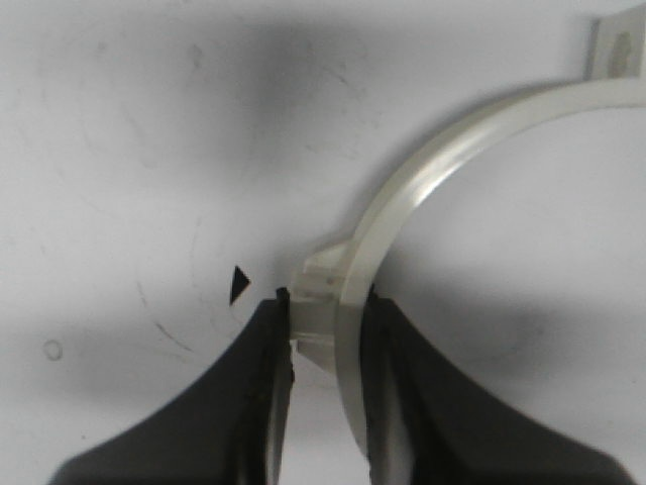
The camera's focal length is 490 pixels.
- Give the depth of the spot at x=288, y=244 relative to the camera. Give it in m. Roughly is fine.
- Somewhere near 0.13 metres.
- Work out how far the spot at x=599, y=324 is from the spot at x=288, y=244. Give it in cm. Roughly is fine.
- Best guess: 9 centimetres.
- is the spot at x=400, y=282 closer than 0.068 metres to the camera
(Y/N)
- N
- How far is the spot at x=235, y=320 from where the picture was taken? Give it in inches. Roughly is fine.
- Looks like 5 inches.
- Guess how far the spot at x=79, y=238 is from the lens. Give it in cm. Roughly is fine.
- That's 13 centimetres.
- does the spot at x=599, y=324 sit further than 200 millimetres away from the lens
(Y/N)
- N
